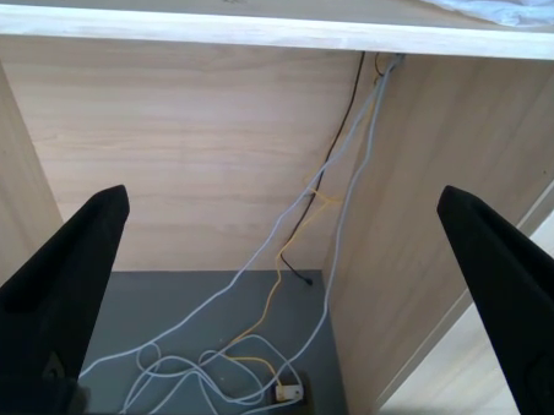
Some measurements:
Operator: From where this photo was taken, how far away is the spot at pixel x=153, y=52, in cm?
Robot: about 76.4 centimetres
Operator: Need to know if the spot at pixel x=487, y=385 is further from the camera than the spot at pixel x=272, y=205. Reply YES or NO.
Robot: NO
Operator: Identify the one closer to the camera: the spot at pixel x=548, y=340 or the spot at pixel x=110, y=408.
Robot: the spot at pixel x=548, y=340
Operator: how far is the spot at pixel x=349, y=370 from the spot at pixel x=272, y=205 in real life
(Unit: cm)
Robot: about 44.5 centimetres
